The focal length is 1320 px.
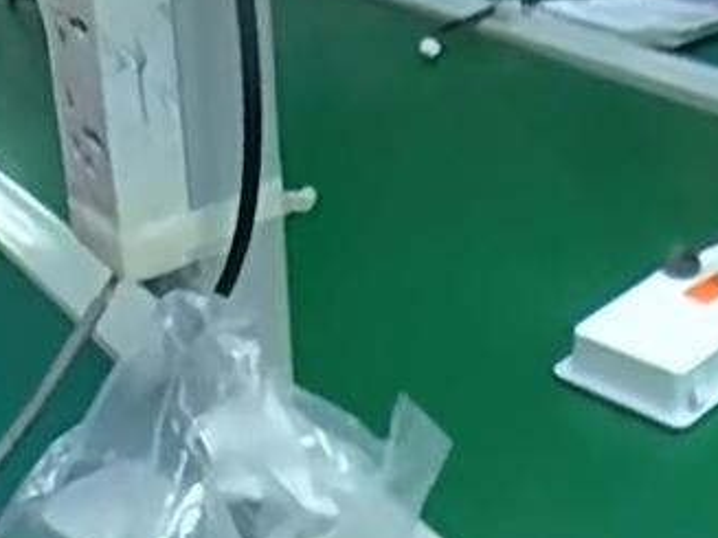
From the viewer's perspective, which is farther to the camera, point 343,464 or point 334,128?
point 334,128

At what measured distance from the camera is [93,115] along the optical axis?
0.486m

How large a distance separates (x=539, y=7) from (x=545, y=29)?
0.020 metres

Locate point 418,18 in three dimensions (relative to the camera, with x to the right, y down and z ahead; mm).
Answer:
(52, -222, 1184)

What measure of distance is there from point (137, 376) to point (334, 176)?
0.803 m

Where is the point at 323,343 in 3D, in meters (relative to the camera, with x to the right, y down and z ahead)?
(-0.035, 0.072, 1.296)

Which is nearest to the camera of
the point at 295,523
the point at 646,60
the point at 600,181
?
the point at 295,523

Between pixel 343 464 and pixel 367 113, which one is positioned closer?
pixel 343 464

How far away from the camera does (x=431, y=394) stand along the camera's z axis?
1292 mm

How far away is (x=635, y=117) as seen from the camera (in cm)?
115.8

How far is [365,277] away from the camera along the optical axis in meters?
1.256

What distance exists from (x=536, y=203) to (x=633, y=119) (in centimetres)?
11.1

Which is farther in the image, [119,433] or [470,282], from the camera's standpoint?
[470,282]

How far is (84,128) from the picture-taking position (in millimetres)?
492

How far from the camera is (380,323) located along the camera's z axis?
128.0 centimetres

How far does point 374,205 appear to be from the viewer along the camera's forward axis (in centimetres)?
124.6

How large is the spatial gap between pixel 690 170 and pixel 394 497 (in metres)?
0.762

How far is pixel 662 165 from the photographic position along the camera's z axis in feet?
3.890

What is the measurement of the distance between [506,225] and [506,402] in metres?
0.178

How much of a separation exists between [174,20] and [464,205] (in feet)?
2.584

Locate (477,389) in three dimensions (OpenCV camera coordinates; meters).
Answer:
(0.110, 0.114, 1.291)

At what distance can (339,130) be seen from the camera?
1274 millimetres

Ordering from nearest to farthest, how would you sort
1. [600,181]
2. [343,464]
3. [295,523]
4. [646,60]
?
[295,523] < [343,464] < [646,60] < [600,181]
